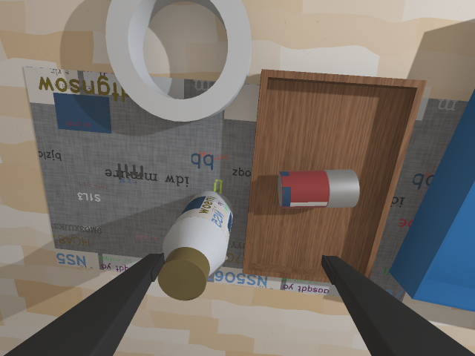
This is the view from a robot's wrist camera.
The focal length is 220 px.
<question>How far is the bottle at (x=196, y=245) from where the fingertips are? Don't use digits.</question>
<answer>Three centimetres</answer>
<question>How far is the tray at (x=325, y=139) from where the fingertips are? Don't use digits.</question>
<answer>Thirteen centimetres</answer>
<question>How far is the battery at (x=318, y=188) from where the fingertips are? Don't use digits.</question>
<answer>Nine centimetres</answer>
<question>How far is the roll of tape at (x=135, y=73) from where the fingertips are? Don't use digits.</question>
<answer>Sixteen centimetres</answer>
